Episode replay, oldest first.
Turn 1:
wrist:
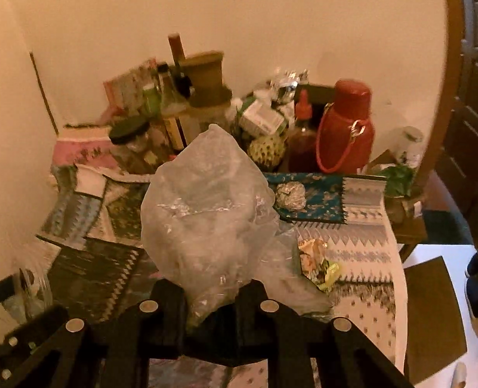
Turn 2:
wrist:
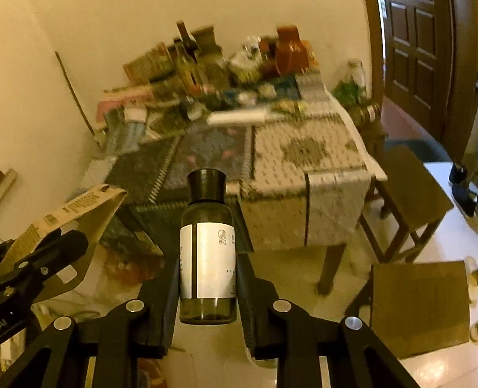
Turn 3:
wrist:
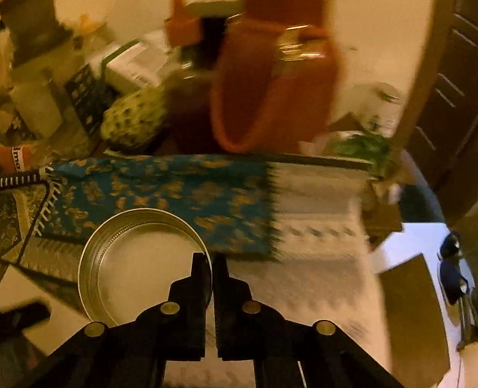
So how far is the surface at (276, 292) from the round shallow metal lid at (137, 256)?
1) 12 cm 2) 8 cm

1) 12 cm

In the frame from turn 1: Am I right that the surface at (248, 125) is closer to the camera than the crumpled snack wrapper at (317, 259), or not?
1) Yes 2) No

2) No

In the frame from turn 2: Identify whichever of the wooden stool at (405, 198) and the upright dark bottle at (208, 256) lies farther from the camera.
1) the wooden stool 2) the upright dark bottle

1) the wooden stool

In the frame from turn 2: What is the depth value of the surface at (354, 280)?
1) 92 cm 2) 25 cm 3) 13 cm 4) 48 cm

1) 92 cm

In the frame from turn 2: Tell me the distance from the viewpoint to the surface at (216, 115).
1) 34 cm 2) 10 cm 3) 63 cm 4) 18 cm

3) 63 cm

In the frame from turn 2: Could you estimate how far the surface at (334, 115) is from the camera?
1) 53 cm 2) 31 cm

1) 53 cm

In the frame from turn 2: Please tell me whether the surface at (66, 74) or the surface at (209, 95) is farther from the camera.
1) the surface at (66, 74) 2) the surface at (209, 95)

1) the surface at (66, 74)

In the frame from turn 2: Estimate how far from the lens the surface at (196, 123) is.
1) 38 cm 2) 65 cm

2) 65 cm

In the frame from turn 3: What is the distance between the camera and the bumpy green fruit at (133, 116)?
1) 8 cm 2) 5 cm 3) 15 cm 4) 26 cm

4) 26 cm

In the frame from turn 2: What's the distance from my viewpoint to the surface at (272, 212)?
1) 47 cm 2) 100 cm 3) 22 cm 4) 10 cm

1) 47 cm

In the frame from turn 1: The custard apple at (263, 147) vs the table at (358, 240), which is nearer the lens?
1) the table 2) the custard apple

1) the table

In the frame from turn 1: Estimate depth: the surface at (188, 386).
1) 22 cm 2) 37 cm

1) 22 cm

